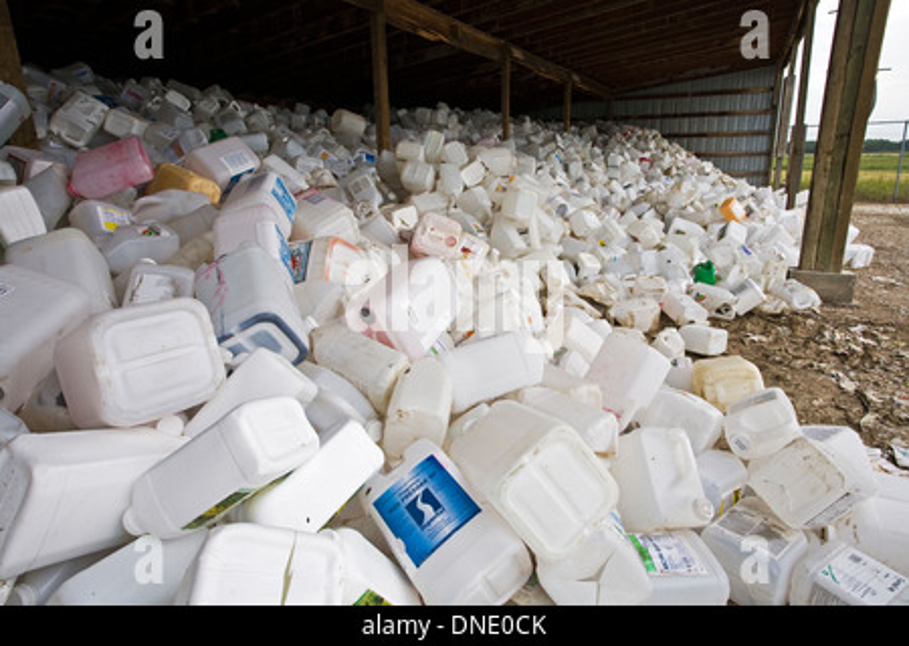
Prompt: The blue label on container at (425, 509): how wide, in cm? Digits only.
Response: 13.8

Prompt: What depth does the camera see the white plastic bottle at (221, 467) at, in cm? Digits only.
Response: 91.1

